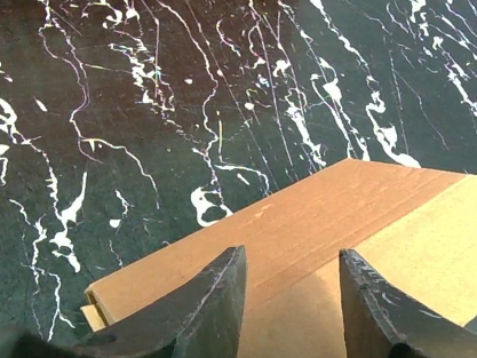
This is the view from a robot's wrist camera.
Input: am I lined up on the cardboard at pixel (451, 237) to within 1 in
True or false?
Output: false
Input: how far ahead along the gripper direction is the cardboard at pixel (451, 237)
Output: 1.0 in
